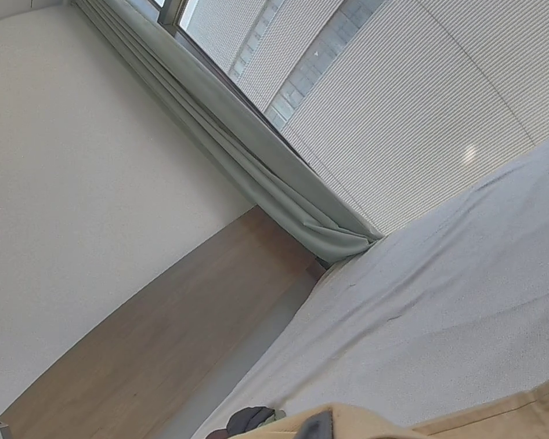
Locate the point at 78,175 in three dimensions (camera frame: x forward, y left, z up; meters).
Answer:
(1.218, 0.842, 0.202)

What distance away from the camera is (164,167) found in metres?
1.428

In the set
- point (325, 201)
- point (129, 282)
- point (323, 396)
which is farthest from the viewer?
point (325, 201)

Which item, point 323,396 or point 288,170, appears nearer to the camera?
point 323,396

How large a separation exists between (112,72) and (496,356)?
2.021 metres

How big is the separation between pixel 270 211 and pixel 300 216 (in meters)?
0.142

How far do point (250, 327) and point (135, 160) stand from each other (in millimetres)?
916

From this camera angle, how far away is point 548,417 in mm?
146

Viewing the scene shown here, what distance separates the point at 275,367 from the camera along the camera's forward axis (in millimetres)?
809

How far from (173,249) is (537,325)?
48.33 inches

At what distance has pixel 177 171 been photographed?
1445mm

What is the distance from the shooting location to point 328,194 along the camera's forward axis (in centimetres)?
126.3

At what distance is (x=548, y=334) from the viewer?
0.725 feet

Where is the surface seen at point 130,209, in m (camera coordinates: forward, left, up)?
(1.251, 0.606, 0.053)

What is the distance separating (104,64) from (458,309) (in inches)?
79.58

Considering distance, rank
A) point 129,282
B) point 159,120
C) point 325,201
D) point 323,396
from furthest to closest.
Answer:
1. point 159,120
2. point 325,201
3. point 129,282
4. point 323,396

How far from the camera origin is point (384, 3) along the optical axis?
3.002 feet

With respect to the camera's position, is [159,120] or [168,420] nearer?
[168,420]

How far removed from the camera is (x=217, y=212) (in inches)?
56.18

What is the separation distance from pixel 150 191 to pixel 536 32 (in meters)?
1.572

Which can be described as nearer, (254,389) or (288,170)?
(254,389)

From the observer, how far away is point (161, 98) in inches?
58.85

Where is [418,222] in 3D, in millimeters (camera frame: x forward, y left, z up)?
(978, -502, -4)
